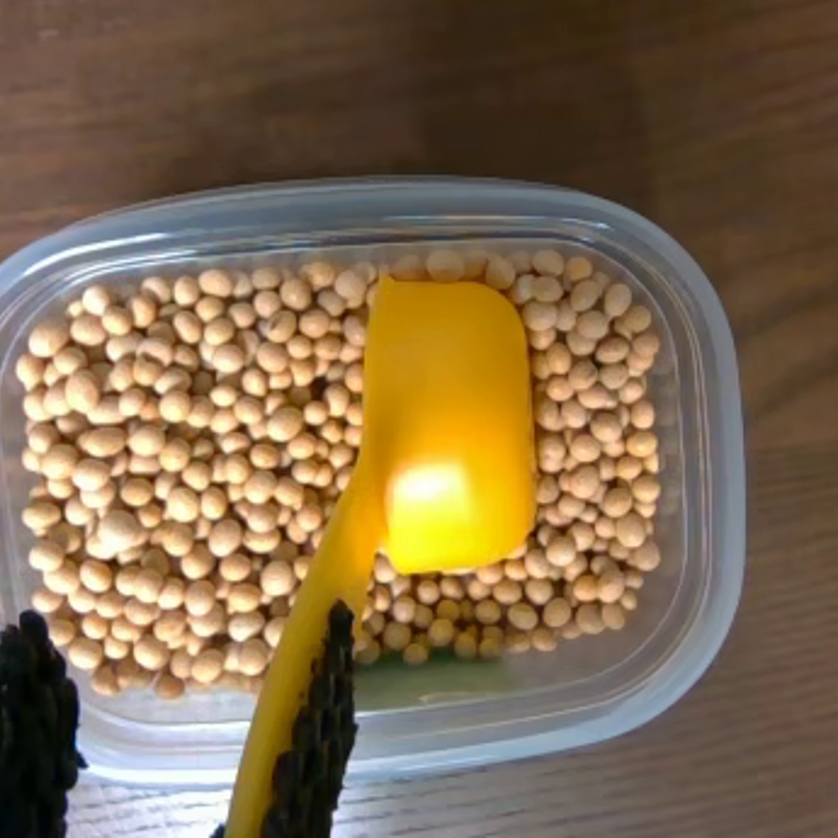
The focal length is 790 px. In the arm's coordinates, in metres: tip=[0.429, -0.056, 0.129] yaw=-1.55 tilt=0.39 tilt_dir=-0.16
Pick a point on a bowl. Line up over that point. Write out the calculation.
Bowl: at (455, 715)
Where the gripper would land: (417, 558)
Offset right in the picture: about 0.009 m
Offset up in the picture: about -0.036 m
Picture right, in the arm's axes = (cos(yaw), sin(yaw)) = (cos(-1.55), sin(-1.55)) = (0.021, -1.000)
Picture up, in the arm's axes = (-sin(yaw), cos(yaw)) = (1.000, 0.021)
Move = offset right * picture right + offset up * picture up = 0.009 * (0.021, -1.000) + (-0.036) * (1.000, 0.021) = (-0.036, -0.010) m
Target = tip + move = (0.429, -0.056) + (-0.036, -0.010) = (0.393, -0.066) m
Distance to move = sqrt((-0.036)^2 + (-0.010)^2) = 0.037 m
Lined up to begin with (within 0.02 m)? 0.037 >= 0.02, so no
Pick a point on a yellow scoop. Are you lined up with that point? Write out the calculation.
Yellow scoop: at (438, 494)
Where the gripper would land: (417, 558)
Offset right in the picture: about 0.004 m
Offset up in the picture: about 0.014 m
Picture right, in the arm's axes = (cos(yaw), sin(yaw)) = (cos(-1.55), sin(-1.55)) = (0.021, -1.000)
Picture up, in the arm's axes = (-sin(yaw), cos(yaw)) = (1.000, 0.021)
Move = offset right * picture right + offset up * picture up = 0.004 * (0.021, -1.000) + 0.014 * (1.000, 0.021) = (0.014, -0.004) m
Target = tip + move = (0.429, -0.056) + (0.014, -0.004) = (0.443, -0.060) m
Distance to move = sqrt(0.014^2 + (-0.004)^2) = 0.015 m
Lined up (within 0.02 m)? 0.015 < 0.02, so yes
